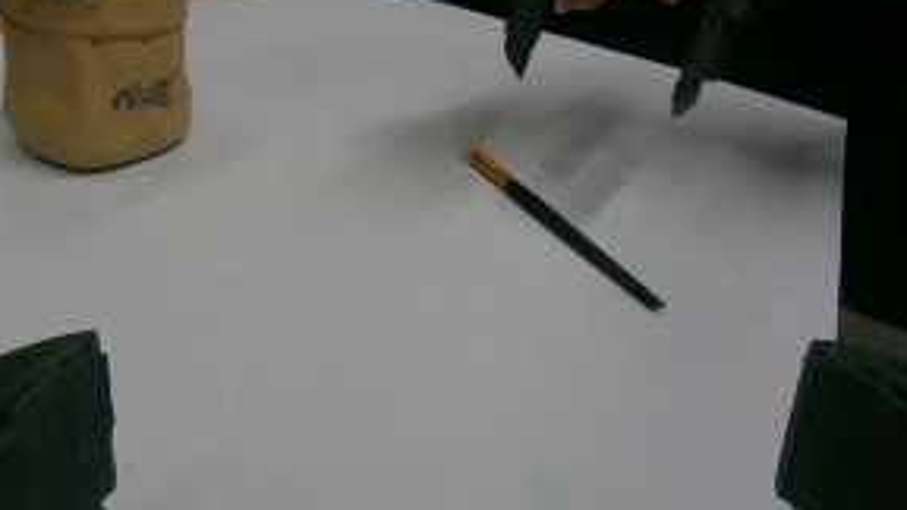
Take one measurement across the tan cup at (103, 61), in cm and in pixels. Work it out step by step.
Real span ≈ 7.5 cm
Opposite edges: (8, 67), (184, 57)
Apparent span = √((184 - 8)² + (67 - 57)²) = 176 px
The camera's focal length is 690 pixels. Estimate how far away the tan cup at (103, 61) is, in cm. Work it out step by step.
Distance from the camera = focal length × real span / apparent span = 690 × 7.5 / 176 = 29.4 cm
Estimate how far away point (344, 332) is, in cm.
24.8
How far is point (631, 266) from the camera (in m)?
0.31
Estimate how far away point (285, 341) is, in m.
0.24
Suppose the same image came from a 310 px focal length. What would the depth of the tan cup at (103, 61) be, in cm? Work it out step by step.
Distance from the camera = focal length × real span / apparent span = 310 × 7.5 / 176 = 13.2 cm
